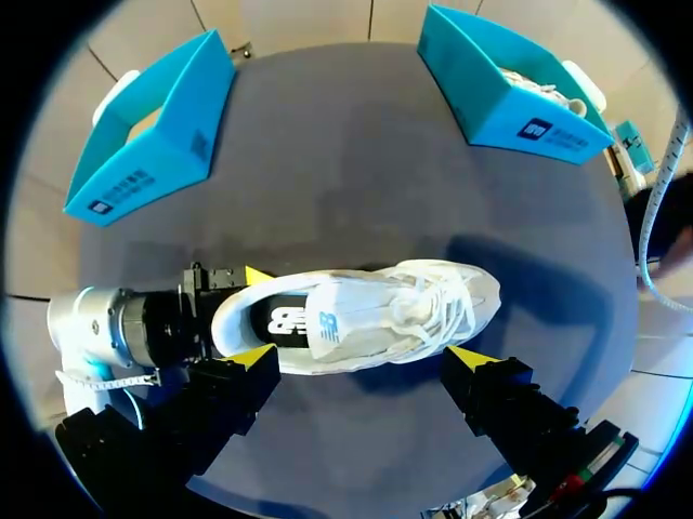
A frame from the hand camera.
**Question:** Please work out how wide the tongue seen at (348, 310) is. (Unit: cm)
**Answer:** approximately 6.7 cm

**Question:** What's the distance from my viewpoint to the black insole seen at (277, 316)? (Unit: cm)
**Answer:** approximately 21.6 cm

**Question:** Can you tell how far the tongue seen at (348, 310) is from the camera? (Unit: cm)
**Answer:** approximately 17.1 cm

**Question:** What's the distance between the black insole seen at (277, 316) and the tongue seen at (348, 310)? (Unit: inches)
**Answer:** approximately 3.5 in

